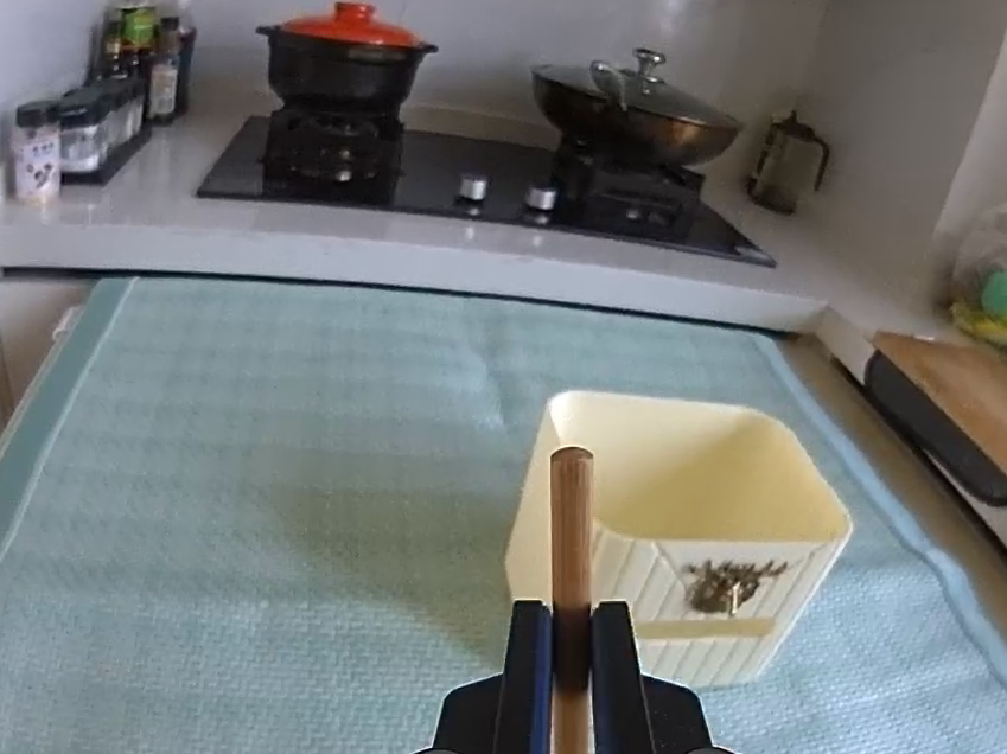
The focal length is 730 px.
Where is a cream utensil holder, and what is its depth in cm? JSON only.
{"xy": [725, 508], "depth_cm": 47.1}
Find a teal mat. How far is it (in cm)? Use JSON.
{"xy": [238, 555], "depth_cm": 42.4}
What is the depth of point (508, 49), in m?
1.151
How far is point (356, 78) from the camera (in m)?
0.830
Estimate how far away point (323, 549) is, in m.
0.449
